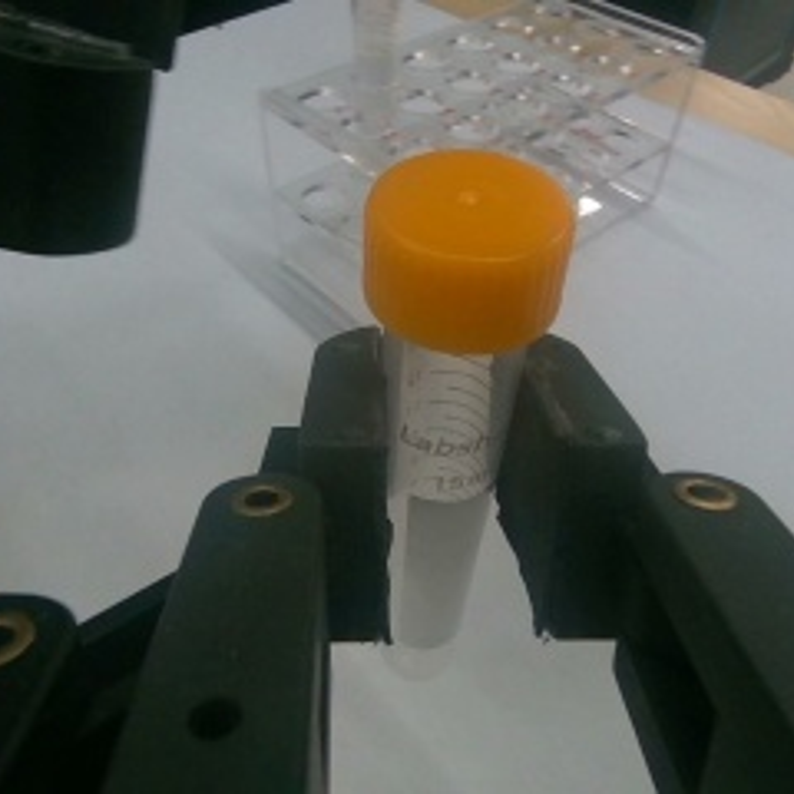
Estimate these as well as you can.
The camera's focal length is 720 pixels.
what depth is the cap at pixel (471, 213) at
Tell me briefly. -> In camera coordinates, the cap at pixel (471, 213) has a depth of 70 mm.
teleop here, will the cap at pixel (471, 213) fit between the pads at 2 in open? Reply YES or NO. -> YES.
